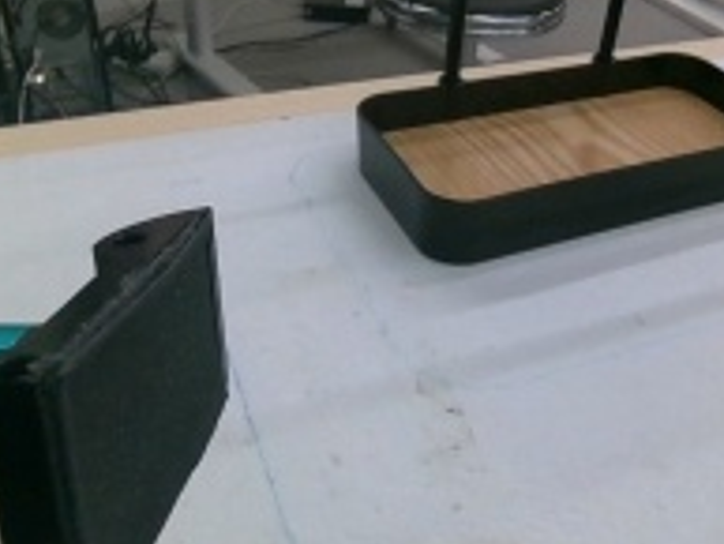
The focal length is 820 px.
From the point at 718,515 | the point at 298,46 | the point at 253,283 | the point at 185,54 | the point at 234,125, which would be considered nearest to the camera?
the point at 718,515

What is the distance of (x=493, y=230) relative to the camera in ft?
1.029

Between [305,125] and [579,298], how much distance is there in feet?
0.571

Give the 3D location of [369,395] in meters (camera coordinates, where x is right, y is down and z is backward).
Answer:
(0.003, 0.039, -0.266)

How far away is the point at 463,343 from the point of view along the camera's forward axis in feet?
0.937

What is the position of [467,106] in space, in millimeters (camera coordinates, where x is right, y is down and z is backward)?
(52, -81, -393)

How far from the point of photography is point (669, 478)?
9.36 inches

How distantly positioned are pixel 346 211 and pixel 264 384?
0.104 meters

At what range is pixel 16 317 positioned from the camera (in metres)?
0.298

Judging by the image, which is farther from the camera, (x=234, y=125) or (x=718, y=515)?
(x=234, y=125)

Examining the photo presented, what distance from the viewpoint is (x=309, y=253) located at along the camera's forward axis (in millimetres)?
326

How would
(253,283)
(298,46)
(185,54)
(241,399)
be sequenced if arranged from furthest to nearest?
(298,46), (185,54), (253,283), (241,399)

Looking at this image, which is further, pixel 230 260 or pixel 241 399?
pixel 230 260

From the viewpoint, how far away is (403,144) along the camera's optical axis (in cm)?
37.5

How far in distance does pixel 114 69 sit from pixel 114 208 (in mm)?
1716

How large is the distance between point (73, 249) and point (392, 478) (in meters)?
0.163

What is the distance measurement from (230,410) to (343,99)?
26.1 cm

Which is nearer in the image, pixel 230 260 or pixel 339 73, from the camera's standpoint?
pixel 230 260

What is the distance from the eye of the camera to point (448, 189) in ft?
1.140

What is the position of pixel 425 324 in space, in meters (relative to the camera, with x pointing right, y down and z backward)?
(0.023, 0.018, -0.293)

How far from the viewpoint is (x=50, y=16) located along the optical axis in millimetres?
1549

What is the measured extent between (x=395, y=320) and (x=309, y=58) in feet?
6.064

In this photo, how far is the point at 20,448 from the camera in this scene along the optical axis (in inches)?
2.69
